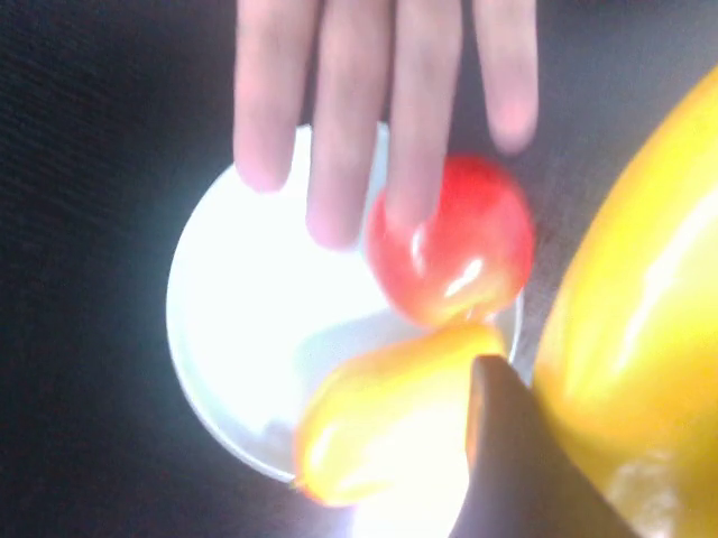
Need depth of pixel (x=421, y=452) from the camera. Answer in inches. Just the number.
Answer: 13.4
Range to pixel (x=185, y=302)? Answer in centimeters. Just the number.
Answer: 33.7
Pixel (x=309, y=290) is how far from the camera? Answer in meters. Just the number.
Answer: 0.350
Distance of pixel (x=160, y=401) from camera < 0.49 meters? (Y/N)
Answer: Y
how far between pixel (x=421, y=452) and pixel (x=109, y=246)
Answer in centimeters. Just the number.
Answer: 18.7
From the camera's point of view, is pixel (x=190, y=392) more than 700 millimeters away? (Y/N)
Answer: N
